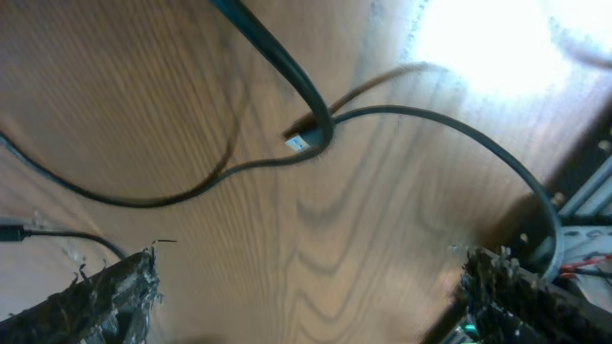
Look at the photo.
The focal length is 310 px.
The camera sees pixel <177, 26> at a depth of 16.2 centimeters.
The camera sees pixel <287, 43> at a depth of 16.9 centimeters.
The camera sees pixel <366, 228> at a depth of 28.4 centimeters.
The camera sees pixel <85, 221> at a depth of 27.4 centimeters.
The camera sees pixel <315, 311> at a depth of 40.7 centimeters.
